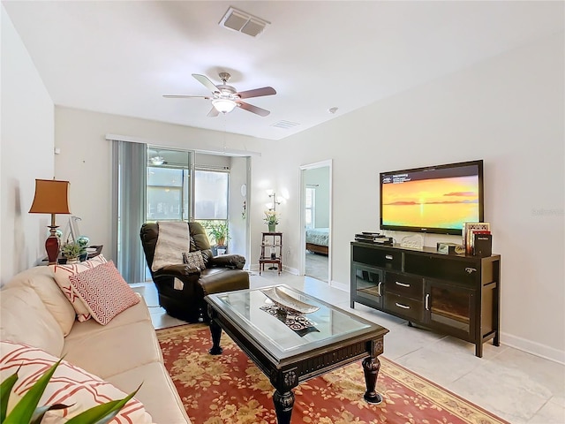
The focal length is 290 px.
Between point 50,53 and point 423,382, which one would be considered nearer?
point 423,382

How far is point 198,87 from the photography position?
3.55 meters

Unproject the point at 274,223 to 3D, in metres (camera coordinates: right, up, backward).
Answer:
(-0.17, -0.24, -5.89)

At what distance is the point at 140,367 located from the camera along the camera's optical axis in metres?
1.48

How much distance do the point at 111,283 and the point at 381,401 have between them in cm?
212

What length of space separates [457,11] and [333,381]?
2898 mm

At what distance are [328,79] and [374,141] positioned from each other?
1179mm

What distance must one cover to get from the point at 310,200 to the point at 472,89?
20.6 feet

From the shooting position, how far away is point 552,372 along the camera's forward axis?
2271 millimetres

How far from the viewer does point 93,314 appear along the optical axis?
196 cm

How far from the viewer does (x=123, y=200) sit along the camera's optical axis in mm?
4680

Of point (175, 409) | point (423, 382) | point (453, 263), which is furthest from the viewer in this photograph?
point (453, 263)

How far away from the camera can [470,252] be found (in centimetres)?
267

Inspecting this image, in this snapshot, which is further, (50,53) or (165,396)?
(50,53)

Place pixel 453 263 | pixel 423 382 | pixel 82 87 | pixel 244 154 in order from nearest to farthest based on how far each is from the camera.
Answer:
pixel 423 382 → pixel 453 263 → pixel 82 87 → pixel 244 154

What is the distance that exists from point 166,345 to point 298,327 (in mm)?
1408

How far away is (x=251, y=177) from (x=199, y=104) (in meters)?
2.15

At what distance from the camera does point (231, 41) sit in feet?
8.38

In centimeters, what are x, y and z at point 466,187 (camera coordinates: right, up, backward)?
(188, 25, -294)

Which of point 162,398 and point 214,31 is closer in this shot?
point 162,398

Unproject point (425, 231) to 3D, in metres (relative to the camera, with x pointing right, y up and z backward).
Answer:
(1.65, -0.23, -3.31)

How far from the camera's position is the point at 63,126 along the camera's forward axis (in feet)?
14.1

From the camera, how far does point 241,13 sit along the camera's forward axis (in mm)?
2174
